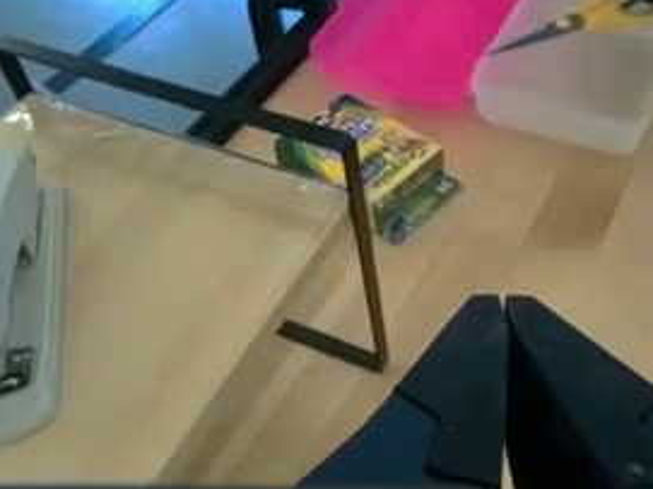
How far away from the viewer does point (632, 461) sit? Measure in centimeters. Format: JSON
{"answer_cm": 6.1}
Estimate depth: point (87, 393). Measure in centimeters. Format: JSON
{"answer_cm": 29.9}
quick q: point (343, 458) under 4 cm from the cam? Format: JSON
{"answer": false}
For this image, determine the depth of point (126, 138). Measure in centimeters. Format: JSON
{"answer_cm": 39.1}
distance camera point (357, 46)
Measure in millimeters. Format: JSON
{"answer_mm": 661}
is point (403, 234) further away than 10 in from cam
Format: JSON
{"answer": true}
